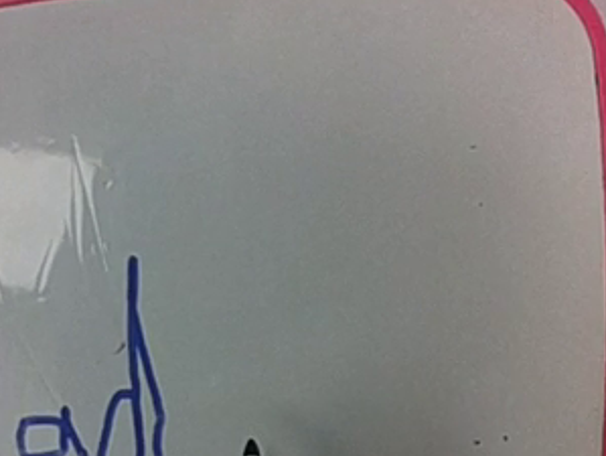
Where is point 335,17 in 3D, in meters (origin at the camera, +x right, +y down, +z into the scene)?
(0.008, -0.049, 0.157)

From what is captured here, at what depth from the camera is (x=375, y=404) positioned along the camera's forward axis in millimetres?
163

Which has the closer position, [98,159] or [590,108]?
[98,159]

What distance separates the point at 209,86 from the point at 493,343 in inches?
3.61

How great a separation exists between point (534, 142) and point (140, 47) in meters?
0.10

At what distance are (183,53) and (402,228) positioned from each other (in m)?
0.06

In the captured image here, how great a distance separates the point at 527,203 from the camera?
0.17 m

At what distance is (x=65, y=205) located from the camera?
148 mm

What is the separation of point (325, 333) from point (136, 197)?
0.173 feet

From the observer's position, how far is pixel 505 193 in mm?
167

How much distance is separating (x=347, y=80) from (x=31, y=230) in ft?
0.26

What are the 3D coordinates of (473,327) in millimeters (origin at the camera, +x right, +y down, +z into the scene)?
(42, 24, 167)

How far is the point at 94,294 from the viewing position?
0.490ft

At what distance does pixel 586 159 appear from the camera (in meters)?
0.17

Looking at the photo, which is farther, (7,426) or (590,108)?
(590,108)

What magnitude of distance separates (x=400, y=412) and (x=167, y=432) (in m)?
0.06

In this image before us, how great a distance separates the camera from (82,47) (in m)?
0.15

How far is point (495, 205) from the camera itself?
16.7 centimetres

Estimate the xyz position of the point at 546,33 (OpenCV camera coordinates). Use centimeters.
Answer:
(6.2, -5.0, 16.7)

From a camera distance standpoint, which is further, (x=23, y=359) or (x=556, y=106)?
(x=556, y=106)

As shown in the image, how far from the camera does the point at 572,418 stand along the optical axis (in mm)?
174
